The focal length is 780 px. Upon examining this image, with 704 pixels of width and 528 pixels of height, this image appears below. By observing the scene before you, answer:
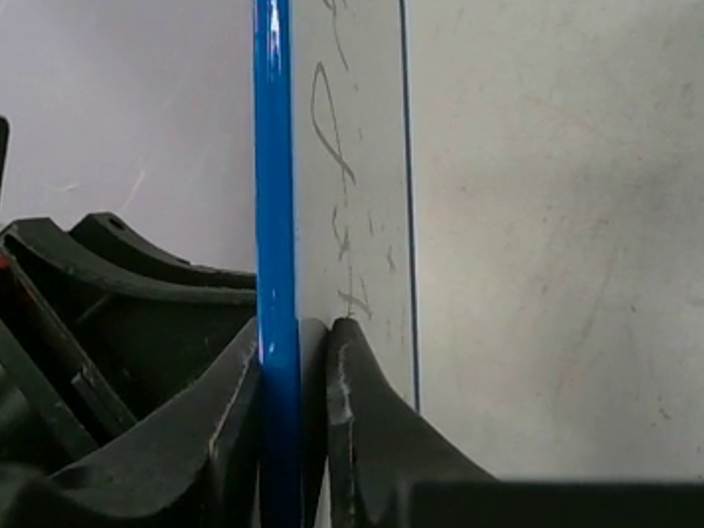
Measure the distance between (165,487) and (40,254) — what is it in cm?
18.9

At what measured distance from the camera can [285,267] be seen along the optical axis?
0.111 metres

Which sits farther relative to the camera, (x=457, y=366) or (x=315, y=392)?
(x=457, y=366)

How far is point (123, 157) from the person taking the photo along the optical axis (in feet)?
2.689

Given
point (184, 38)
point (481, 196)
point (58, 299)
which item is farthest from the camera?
point (184, 38)

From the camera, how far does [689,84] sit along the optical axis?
403 millimetres

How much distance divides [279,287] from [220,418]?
0.076 ft

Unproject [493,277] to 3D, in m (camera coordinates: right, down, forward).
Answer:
(0.089, 0.009, 0.490)

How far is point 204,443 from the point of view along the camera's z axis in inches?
3.38

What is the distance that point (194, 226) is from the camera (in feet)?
2.823

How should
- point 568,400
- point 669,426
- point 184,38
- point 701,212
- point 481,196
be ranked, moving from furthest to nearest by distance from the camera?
point 184,38
point 481,196
point 568,400
point 701,212
point 669,426

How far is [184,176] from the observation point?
851 millimetres

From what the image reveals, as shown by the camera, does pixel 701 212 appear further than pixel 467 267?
No

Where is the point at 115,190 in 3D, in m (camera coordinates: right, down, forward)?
(-0.252, -0.078, 0.819)

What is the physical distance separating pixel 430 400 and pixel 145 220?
1.474ft

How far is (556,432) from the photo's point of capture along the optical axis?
1.329 feet

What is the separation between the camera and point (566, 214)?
45.1 cm

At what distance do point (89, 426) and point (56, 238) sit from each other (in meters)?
0.062

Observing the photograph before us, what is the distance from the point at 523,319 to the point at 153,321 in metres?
0.264

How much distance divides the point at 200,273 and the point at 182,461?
0.701 ft

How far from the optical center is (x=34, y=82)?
774 mm

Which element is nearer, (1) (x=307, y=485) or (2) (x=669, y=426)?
(1) (x=307, y=485)

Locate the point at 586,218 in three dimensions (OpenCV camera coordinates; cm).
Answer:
(13.1, -2.5, 43.6)
